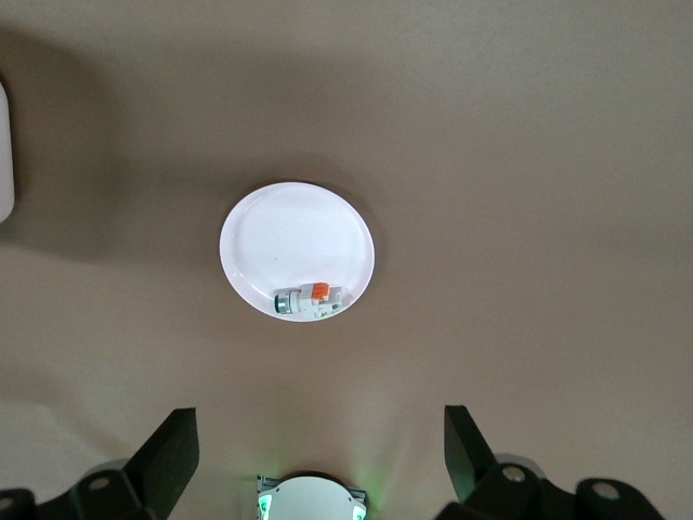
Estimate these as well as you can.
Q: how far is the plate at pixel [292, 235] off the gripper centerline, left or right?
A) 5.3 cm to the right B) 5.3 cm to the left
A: B) 5.3 cm to the left
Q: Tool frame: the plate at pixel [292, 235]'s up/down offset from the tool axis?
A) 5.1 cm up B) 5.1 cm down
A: A) 5.1 cm up
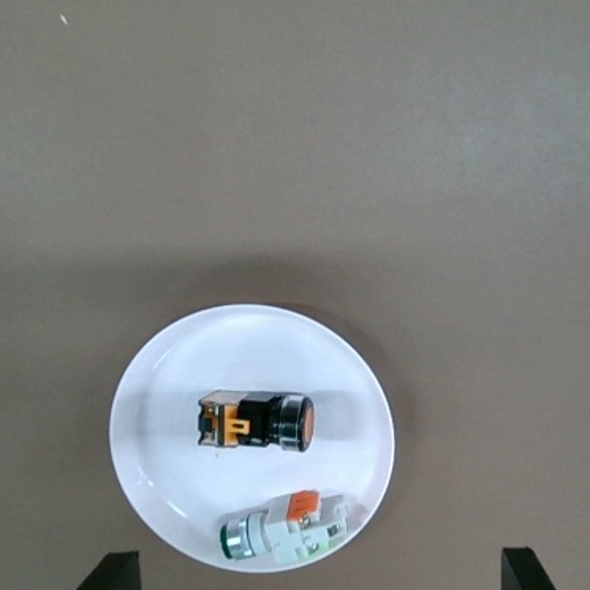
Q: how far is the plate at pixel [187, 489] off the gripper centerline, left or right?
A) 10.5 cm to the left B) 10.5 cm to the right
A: A) 10.5 cm to the left
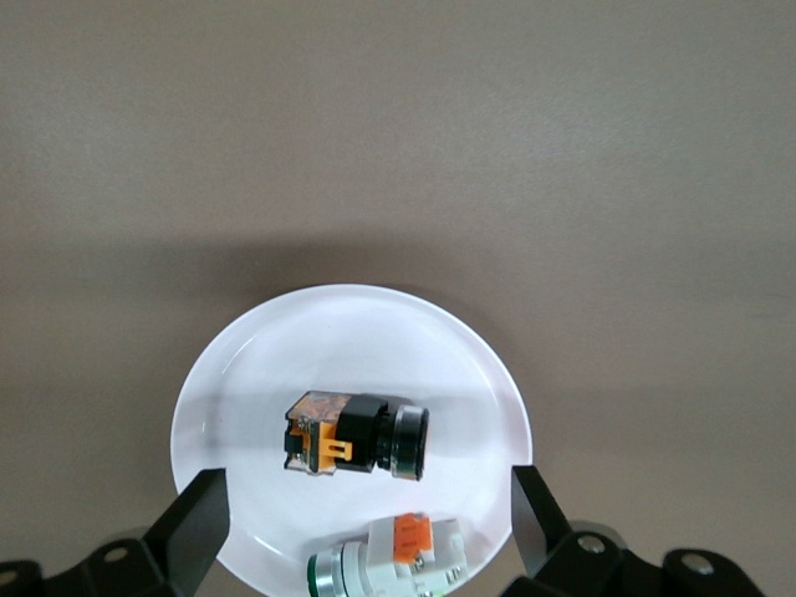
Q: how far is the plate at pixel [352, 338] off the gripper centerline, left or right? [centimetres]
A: 1.3 cm to the left
